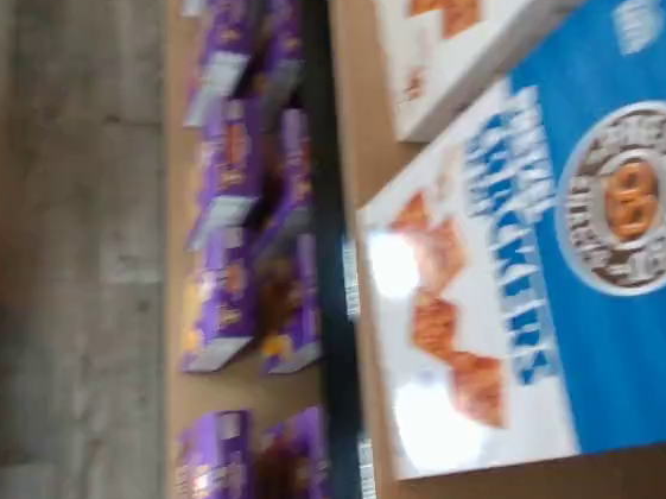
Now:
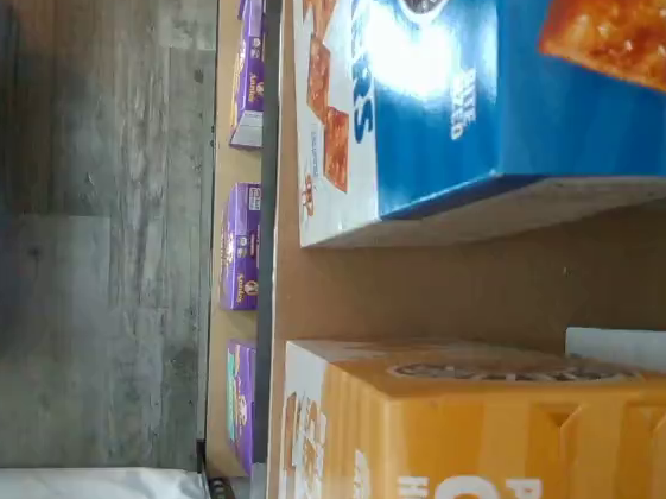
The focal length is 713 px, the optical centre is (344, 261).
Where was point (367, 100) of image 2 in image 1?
[541, 350]
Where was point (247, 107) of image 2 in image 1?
[218, 335]
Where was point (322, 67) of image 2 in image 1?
[441, 316]
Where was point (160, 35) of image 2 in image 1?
[102, 271]
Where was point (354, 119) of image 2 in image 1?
[514, 364]
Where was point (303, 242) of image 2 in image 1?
[400, 476]
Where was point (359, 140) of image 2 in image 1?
[527, 383]
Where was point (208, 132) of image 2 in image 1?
[153, 361]
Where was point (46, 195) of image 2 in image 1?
out of view
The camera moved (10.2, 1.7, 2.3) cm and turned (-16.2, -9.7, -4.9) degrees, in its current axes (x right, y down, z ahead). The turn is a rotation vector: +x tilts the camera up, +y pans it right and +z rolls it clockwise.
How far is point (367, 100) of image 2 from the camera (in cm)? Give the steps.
In image 1: (541, 350)
Lens distortion: small
With the camera's turn undone = (541, 350) rotated by (16.2, 9.7, 4.9) degrees = (679, 169)
Disparity in x = 679 - 367 = 312 px
Pixels from centre = 679 - 344 = 335 px
Depth = (focal length · move right - pixels from centre · move ahead) / disparity = (713 · 10.2 - 335 · 2.3) / 312 = (7272.6 - 770.5) / 312 = 6502.1 / 312 = 20.8 cm
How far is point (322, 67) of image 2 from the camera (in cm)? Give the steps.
In image 1: (441, 316)
Lens distortion: small
With the camera's turn undone = (441, 316) rotated by (16.2, 9.7, 4.9) degrees = (575, 124)
Disparity in x = 575 - 322 = 253 px
Pixels from centre = 575 - 344 = 231 px
Depth = (focal length · move right - pixels from centre · move ahead) / disparity = (713 · 10.2 - 231 · 2.3) / 253 = (7272.6 - 531.3) / 253 = 6741.3 / 253 = 26.6 cm
